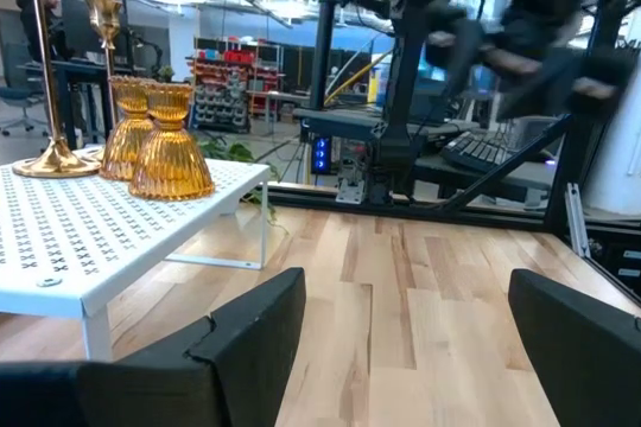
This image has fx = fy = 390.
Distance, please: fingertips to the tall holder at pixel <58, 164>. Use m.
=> That's about 0.446 metres.
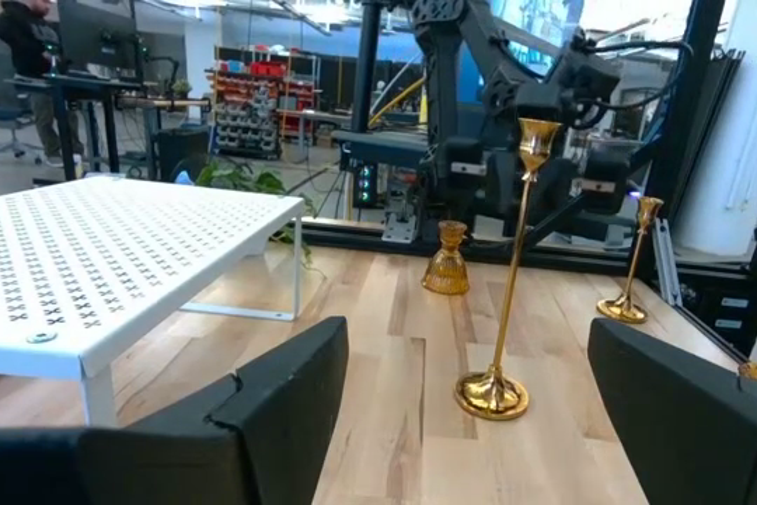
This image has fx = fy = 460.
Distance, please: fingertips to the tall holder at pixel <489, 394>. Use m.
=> That's about 0.329 metres.
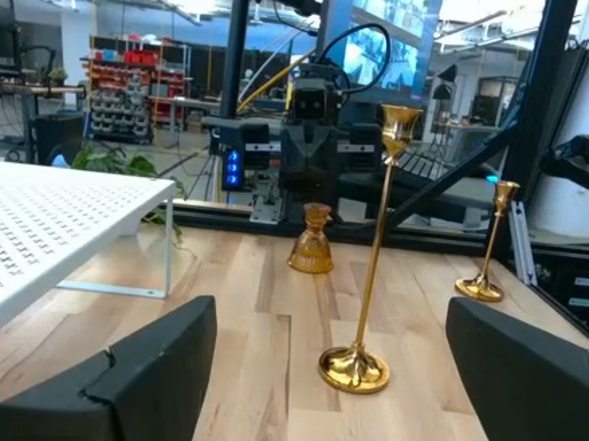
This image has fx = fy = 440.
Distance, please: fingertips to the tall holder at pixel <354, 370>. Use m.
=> That's about 0.327 metres.
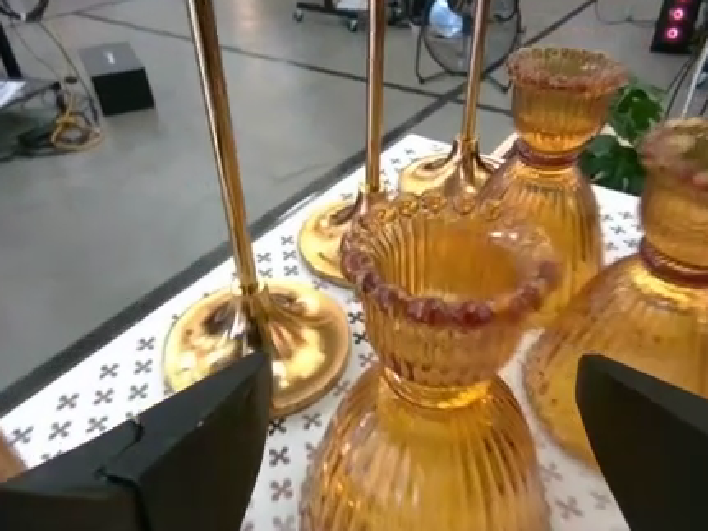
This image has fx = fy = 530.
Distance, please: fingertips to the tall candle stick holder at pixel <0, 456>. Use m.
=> That's about 0.082 metres.
